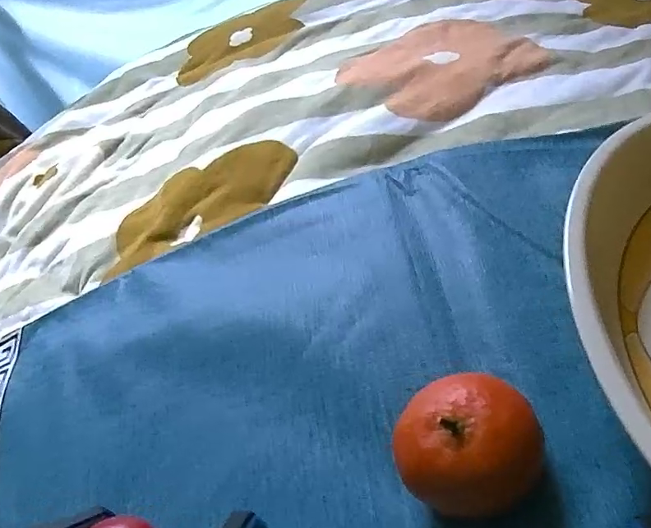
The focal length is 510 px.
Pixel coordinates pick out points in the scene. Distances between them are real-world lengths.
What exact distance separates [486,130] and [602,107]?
0.476 feet

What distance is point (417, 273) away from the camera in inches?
7.22

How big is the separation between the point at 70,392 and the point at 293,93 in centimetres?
58.3

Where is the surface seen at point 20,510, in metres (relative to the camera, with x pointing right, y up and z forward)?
(-0.146, -0.096, 0.179)

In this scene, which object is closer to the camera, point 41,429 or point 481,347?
point 481,347

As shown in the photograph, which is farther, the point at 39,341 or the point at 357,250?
the point at 39,341

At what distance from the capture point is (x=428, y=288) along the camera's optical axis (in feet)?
0.582

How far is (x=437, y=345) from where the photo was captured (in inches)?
6.33

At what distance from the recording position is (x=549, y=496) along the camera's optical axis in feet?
0.379

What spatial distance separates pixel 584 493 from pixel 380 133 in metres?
0.521

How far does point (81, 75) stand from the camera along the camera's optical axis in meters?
1.312

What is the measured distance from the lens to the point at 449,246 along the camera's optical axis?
0.615ft

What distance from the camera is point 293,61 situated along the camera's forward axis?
2.620 feet

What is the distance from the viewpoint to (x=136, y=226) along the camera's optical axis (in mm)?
641

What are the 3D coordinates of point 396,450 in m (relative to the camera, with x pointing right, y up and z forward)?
(0.017, -0.047, 0.120)

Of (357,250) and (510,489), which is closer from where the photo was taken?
(510,489)

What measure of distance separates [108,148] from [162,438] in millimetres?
797

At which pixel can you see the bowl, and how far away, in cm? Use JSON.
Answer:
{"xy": [593, 284], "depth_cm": 12.0}
